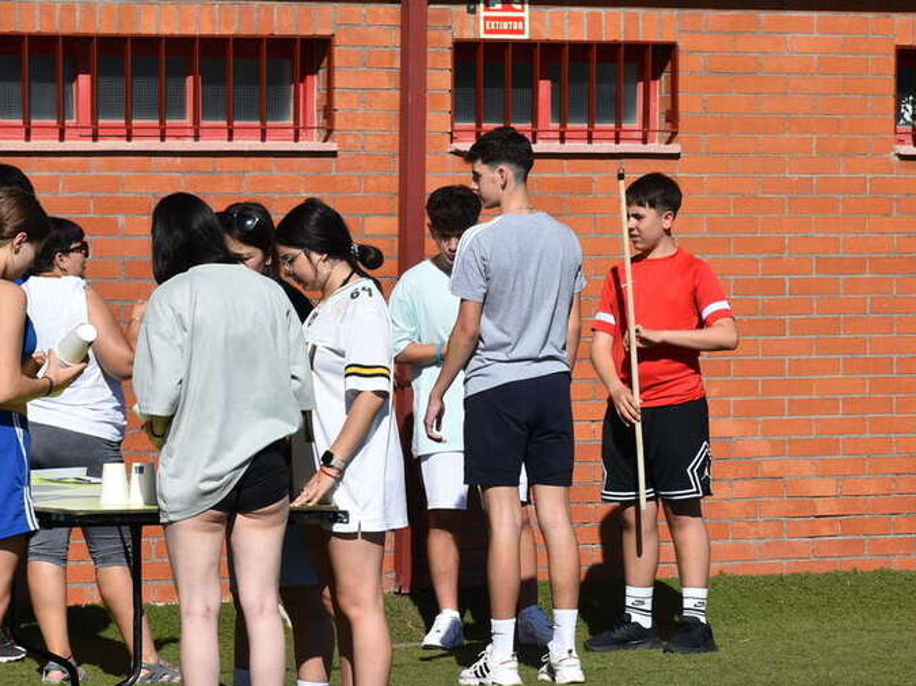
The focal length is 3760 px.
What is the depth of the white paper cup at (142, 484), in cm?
1210.2
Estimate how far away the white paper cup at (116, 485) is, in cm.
1210.2
